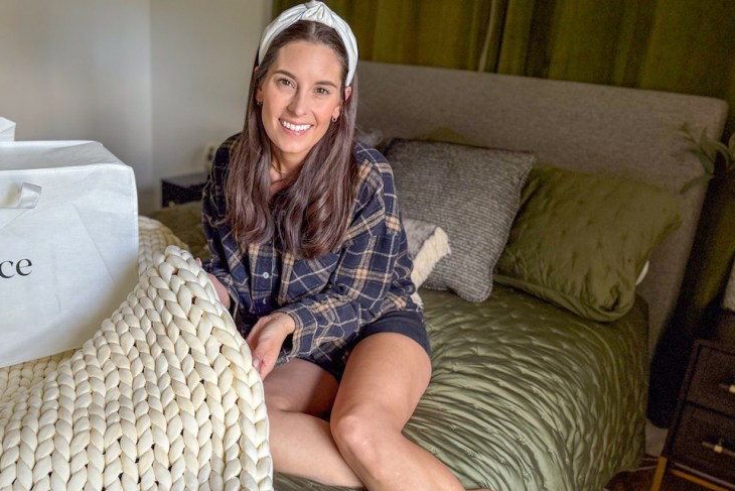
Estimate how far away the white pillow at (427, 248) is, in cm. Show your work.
Edges: (409, 218), (419, 287)
Actual span ≈ 17.8 cm
Span in pixels = √((419 - 409)² + (287 - 218)²) = 70 px
Focal length ≈ 690 px
Depth = focal length · actual span / span in pixels = 690 · 17.8 / 70 = 175.5 cm
